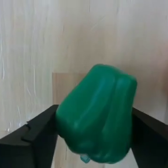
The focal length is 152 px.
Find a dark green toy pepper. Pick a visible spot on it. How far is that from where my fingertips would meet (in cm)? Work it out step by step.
Where the fingertips would meet: pixel (90, 112), depth ≈ 11.0 cm
Dark green toy pepper: pixel (96, 114), depth ≈ 8.0 cm
Forward = object depth - fingertip depth = 8.0 - 11.0 = -3.0 cm
Right of the fingertips ≈ 0.0 cm
Down from the fingertips ≈ -0.4 cm
Distance = sqrt(forward^2 + right^2 + down^2) = sqrt((-3.0)^2 + 0.0^2 + (-0.4)^2) = 3.0 cm
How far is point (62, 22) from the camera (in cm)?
11.4
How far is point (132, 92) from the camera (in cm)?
8.4
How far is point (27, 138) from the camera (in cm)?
6.1
